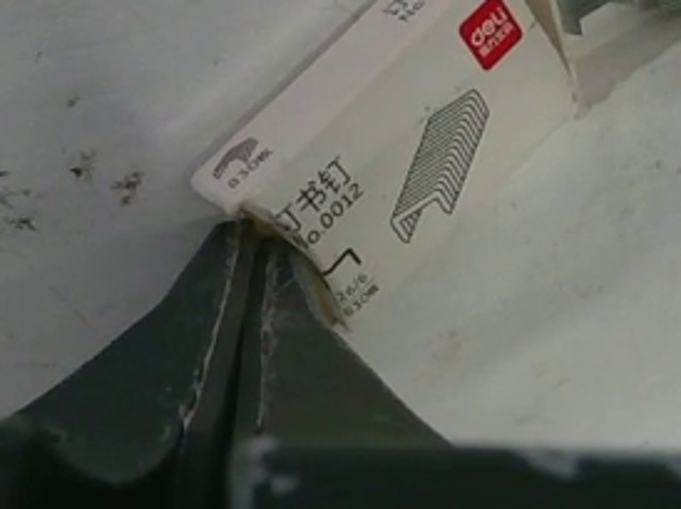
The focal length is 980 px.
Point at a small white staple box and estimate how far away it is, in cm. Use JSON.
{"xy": [446, 83], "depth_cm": 14.2}
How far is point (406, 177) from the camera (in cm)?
14.1
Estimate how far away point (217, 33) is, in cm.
14.3
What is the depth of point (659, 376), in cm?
19.7
